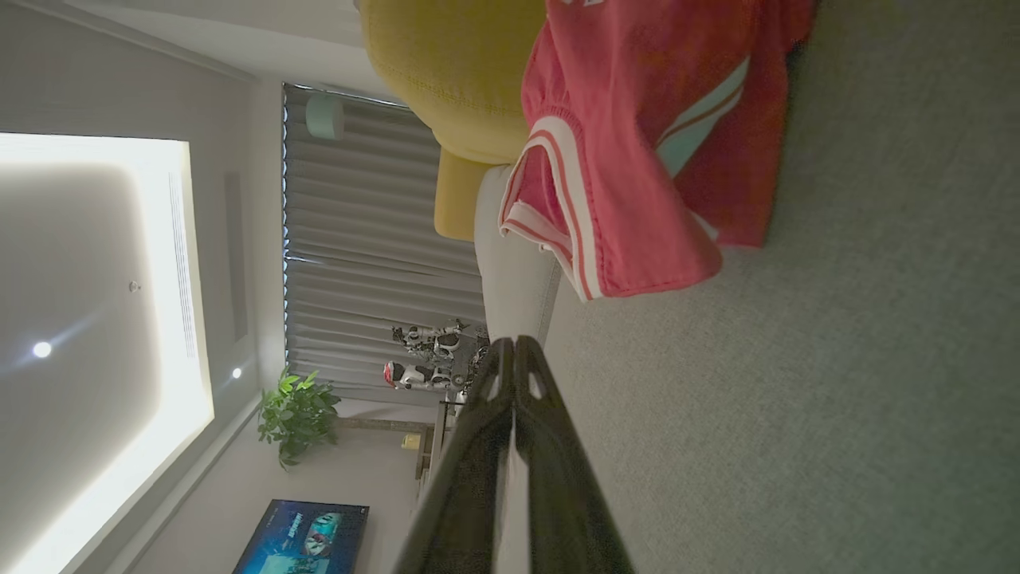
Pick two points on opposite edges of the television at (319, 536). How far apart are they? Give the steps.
Actual size ≈ 72.6 cm
Opposite edges: (252, 536), (362, 536)
Size in pixels = 362 − 252 = 110 px
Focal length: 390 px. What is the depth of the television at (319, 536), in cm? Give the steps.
Distance = focal length × actual size / size in pixels = 390 × 72.6 / 110 = 257.4 cm
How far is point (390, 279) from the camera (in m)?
3.985
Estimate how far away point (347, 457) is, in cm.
344.1
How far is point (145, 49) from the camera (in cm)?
216.7
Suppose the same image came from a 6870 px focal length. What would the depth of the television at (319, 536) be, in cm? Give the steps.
Distance = focal length × actual size / size in pixels = 6870 × 72.6 / 110 = 4534.2 cm
